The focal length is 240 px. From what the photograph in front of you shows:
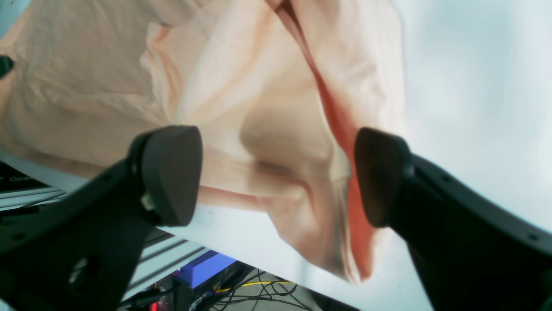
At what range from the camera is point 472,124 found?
13.7 cm

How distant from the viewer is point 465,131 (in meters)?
0.14

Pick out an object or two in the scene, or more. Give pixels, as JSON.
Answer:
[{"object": "T-shirt", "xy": [237, 87]}]

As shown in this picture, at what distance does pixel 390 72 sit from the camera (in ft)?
0.48

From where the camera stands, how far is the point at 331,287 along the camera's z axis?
0.18 meters

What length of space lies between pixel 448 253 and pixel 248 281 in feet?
3.13

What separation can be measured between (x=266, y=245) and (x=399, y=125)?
138 millimetres

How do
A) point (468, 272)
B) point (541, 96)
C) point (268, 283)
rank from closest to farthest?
point (468, 272) < point (541, 96) < point (268, 283)

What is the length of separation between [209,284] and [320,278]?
2.249 ft

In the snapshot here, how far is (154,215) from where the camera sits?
7.4cm

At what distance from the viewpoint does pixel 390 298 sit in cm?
15.9

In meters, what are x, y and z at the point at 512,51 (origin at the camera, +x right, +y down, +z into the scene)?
(0.129, -0.057, 0.127)

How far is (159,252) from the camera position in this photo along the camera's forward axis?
1.093ft

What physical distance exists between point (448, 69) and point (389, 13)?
0.05 meters

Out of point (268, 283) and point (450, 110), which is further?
point (268, 283)

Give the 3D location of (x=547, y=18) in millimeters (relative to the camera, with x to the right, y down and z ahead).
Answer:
(143, -72, 120)

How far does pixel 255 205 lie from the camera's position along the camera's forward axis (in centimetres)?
20.2

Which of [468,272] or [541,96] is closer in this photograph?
[468,272]
